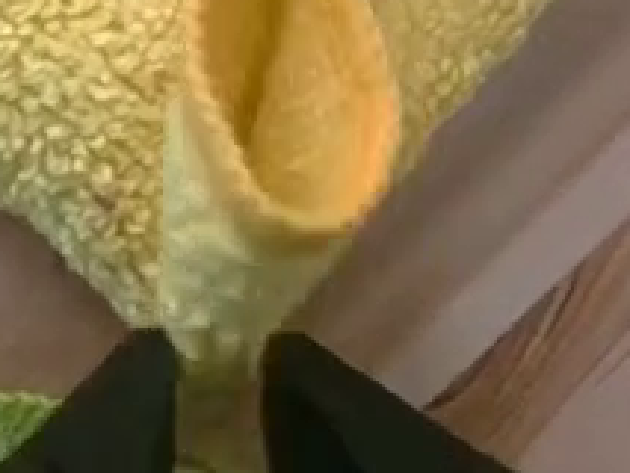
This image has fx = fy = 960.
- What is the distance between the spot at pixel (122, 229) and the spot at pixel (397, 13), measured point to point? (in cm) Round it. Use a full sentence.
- The Euclidean distance from the spot at pixel (122, 229) to the spot at pixel (397, 13) measures 4 centimetres.
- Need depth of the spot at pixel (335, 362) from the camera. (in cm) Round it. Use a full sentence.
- The distance between the lens and the spot at pixel (335, 362) is 10 centimetres.
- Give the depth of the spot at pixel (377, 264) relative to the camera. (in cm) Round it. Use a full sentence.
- The camera sees the spot at pixel (377, 264) at a depth of 12 centimetres.
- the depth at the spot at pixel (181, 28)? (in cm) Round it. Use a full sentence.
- The range from the camera to the spot at pixel (181, 28) is 10 centimetres.
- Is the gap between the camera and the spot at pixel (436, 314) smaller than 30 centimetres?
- Yes.
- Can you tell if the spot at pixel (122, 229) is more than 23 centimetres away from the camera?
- No.
